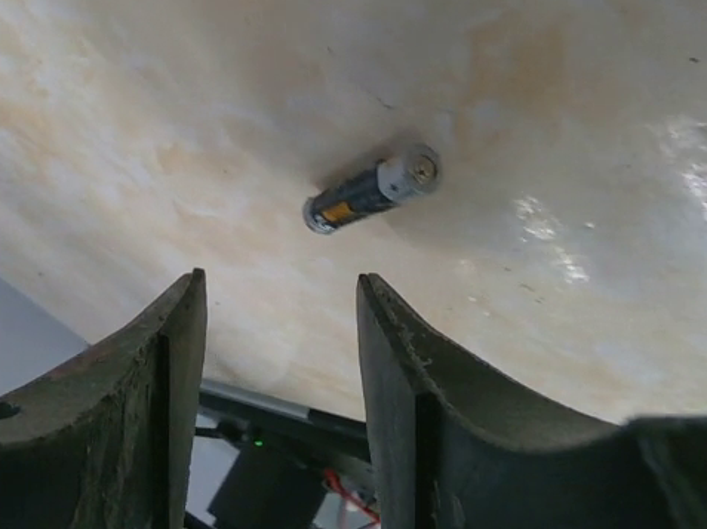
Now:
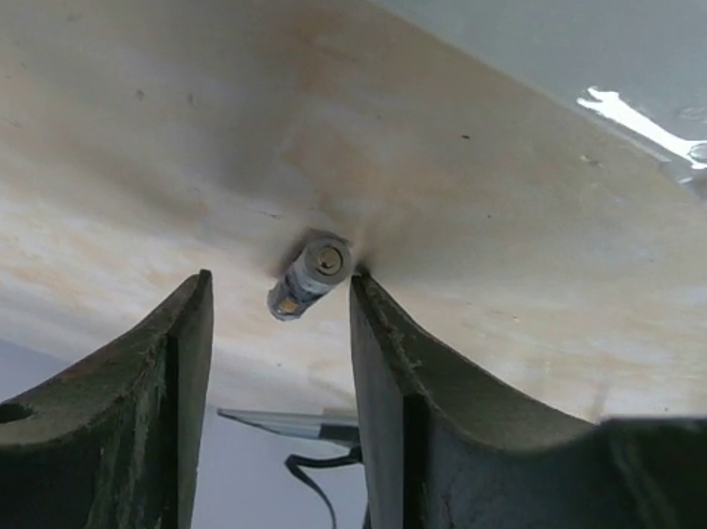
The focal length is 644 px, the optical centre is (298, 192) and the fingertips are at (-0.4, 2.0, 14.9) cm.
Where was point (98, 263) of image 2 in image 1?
[115, 120]
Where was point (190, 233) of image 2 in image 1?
[267, 106]
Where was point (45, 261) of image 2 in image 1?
[48, 101]
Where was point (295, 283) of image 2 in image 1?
[370, 185]
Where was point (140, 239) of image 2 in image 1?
[193, 102]
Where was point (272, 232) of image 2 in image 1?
[364, 127]
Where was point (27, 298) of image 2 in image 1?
out of view
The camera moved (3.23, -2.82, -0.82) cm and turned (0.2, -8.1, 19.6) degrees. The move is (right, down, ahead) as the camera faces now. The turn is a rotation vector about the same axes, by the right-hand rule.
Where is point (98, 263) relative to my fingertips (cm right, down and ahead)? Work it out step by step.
Same point in image 1: (115, 120)
Lens distortion: small
With the camera's turn undone = (115, 120) rotated by (-0.2, 8.1, -19.6) degrees = (196, 173)
Disparity in x = 196 - 98 = 98 px
Pixels from centre = 196 - 298 = -102 px
Depth = (focal length * move right - pixels from centre * move ahead) / disparity = (644 * 3.23 - (-102) * (-0.82)) / 98 = (2080.12 - 83.64) / 98 = 1996.48 / 98 = 20.4 cm
Right of the camera = (x - centre x) * depth / focal length = (98 - 298) * 20.4 / 644 = -6.3 cm
Down from the camera = (y - centre y) * depth / focal length = (263 - 192) * 20.4 / 644 = 2.2 cm
From the fingertips = (right, down, depth) - fingertips = (-6.3, 2.2, 20.4) - (-0.4, 2.0, 14.9) = (-5.9, 0.2, 5.5) cm
Between the fingers? no
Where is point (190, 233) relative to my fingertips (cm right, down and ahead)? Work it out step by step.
Same point in image 1: (267, 106)
Lens distortion: small
With the camera's turn undone = (267, 106) rotated by (-0.2, 8.1, -19.6) degrees = (330, 108)
Disparity in x = 330 - 190 = 140 px
Pixels from centre = 330 - 298 = 32 px
Depth = (focal length * move right - pixels from centre * move ahead) / disparity = (644 * 3.23 - 32 * (-0.82)) / 140 = (2080.12 - (-26.24)) / 140 = 2106.36 / 140 = 15.0 cm
Right of the camera = (x - centre x) * depth / focal length = (190 - 298) * 15.0 / 644 = -2.5 cm
Down from the camera = (y - centre y) * depth / focal length = (233 - 192) * 15.0 / 644 = 1.0 cm
From the fingertips = (right, down, depth) - fingertips = (-2.5, 1.0, 15.0) - (-0.4, 2.0, 14.9) = (-2.1, -1.0, 0.1) cm
Between the fingers? maybe
